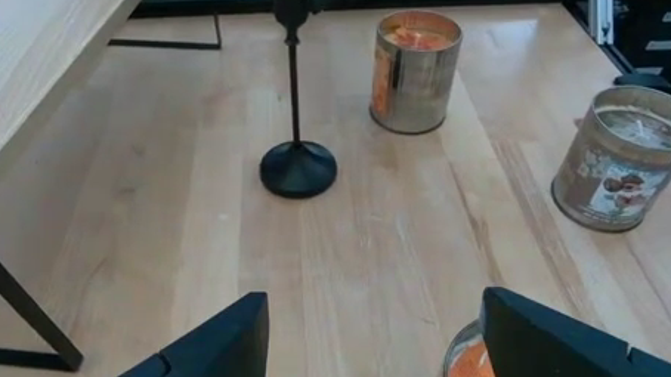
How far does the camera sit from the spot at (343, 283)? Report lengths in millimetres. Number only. 350
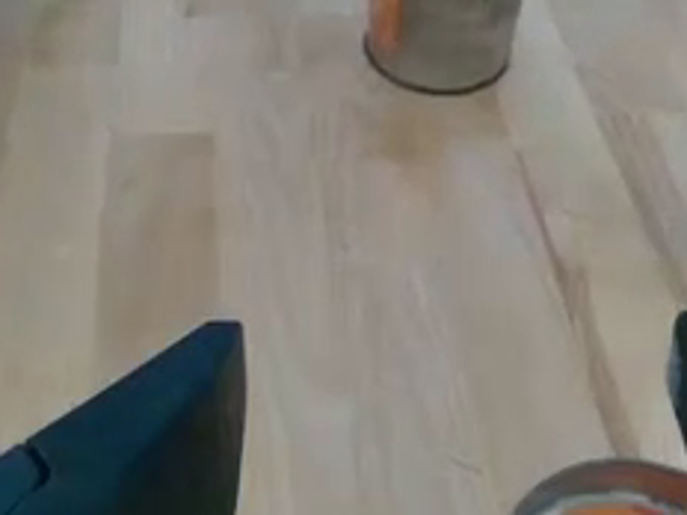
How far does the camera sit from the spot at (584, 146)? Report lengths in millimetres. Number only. 457
